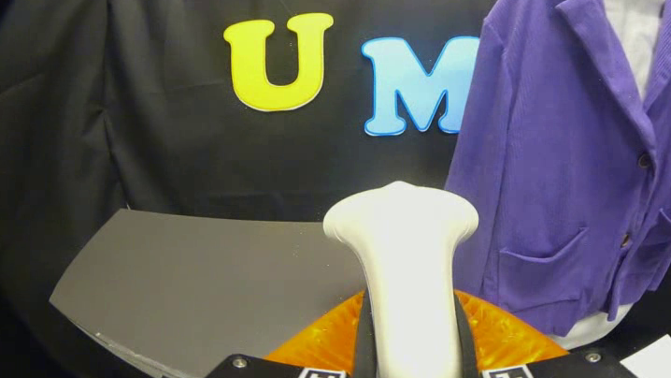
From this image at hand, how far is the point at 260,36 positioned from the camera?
0.73 metres

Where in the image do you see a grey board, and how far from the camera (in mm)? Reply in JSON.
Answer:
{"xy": [198, 293], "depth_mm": 325}

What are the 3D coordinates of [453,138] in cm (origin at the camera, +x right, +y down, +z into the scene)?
(33.7, -16.5, 82.4)

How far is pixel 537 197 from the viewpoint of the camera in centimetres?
27.5

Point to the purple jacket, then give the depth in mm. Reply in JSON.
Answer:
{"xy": [572, 162], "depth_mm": 248}

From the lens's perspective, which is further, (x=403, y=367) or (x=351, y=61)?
(x=351, y=61)

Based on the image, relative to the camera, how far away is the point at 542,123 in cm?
24.1

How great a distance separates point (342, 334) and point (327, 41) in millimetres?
808

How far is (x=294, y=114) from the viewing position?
828 mm

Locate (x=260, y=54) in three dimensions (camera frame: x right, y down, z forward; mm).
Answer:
(-227, -406, 752)

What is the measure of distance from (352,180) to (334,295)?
63.7cm

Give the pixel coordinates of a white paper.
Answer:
(670, 368)

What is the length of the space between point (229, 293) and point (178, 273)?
0.273 feet

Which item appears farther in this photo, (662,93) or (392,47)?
(392,47)

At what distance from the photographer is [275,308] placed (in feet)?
0.98

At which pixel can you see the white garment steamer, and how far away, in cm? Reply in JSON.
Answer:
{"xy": [408, 302], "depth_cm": 11.3}

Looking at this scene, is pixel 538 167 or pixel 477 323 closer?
pixel 477 323

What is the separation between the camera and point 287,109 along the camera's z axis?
0.83m

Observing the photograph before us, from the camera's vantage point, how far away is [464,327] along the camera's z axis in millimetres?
97

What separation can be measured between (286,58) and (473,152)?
0.65 metres

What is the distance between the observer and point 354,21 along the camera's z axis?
0.70 m
